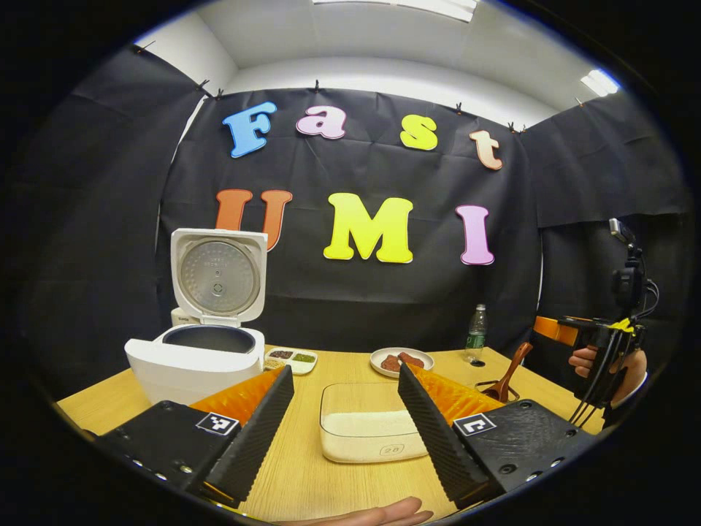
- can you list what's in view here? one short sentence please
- there's an open rice cooker, a divided dish, a plate of food, a clear container, a green bottle, a wooden utensil, gripper jaws, hands and colourful letters on a black backdrop.
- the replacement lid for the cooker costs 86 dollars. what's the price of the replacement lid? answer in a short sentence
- the replacement lid costs 86 dollars.
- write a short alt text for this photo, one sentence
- a fisheye view of two gripper jaws over a wooden table with kitchen items, in front of a black curtain with colourful letters.
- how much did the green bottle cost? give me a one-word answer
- unknown
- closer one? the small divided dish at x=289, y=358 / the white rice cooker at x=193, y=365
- The white rice cooker.
